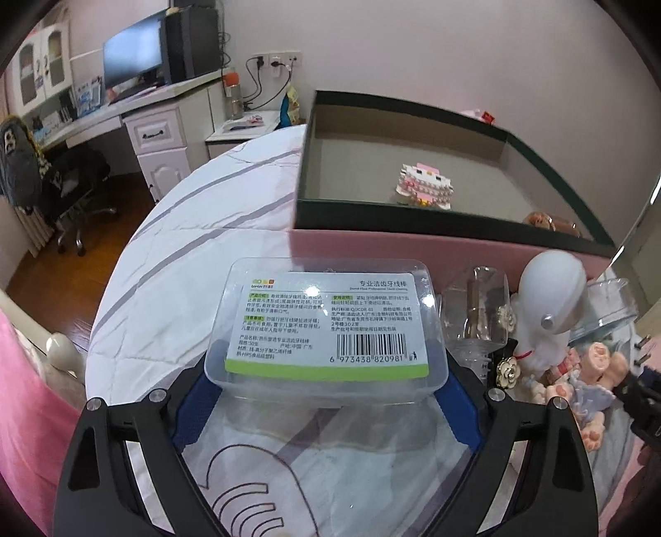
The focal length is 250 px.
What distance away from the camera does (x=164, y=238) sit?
6.09 inches

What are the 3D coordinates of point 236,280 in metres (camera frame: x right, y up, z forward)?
(-0.037, -0.003, 0.103)

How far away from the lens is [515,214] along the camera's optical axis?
20.4cm

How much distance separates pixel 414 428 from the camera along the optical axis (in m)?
0.092

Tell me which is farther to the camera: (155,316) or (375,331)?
(155,316)

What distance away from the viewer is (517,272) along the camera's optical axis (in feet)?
0.408

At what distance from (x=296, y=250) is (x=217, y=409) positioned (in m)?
0.080

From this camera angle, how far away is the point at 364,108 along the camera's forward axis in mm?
252

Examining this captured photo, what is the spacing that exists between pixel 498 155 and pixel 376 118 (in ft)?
0.625

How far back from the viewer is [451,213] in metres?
0.099

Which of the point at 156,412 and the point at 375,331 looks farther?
the point at 375,331

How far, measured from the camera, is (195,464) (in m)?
0.074

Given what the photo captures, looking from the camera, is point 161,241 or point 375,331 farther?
point 161,241

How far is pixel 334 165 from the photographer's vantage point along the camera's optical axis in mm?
222

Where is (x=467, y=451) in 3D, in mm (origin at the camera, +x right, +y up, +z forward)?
(66, -83, 82)

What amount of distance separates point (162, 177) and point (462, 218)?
1.197m

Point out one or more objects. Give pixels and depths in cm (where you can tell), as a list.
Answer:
- doll (578, 380)
- clear plastic box (331, 322)
- pink brick toy (426, 186): 16.6 cm
- small clear bottle (475, 306)

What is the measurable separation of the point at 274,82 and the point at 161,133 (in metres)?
0.632
